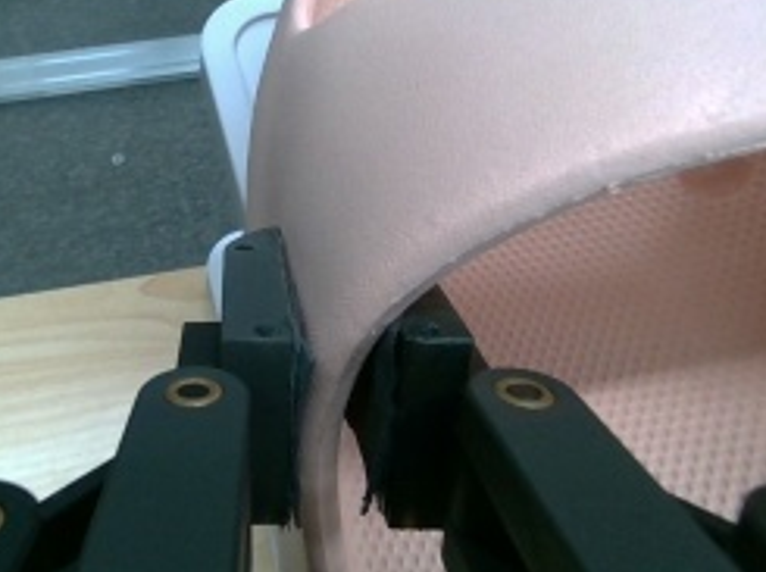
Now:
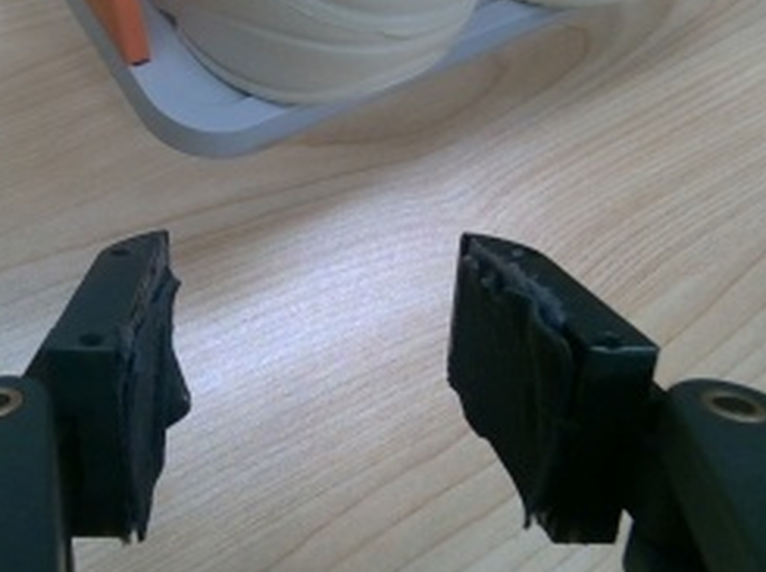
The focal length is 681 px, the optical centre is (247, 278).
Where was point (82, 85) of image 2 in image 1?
out of view
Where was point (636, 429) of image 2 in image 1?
on the gripper
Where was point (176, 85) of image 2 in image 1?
out of view
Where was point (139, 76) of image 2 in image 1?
out of view
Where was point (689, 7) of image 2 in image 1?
out of view
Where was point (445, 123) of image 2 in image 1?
out of view
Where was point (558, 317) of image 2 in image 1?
on the gripper
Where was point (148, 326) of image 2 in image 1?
on the gripper
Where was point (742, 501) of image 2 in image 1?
on the gripper
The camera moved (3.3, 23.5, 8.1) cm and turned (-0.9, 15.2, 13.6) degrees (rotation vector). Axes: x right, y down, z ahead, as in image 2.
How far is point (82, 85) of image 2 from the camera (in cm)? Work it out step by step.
Match in image 1: out of view, so can't triangulate
Depth ≈ 19.6 cm
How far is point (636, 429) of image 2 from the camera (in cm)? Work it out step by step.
Match in image 1: it moves with the camera, so can't triangulate
Depth ≈ 7.6 cm
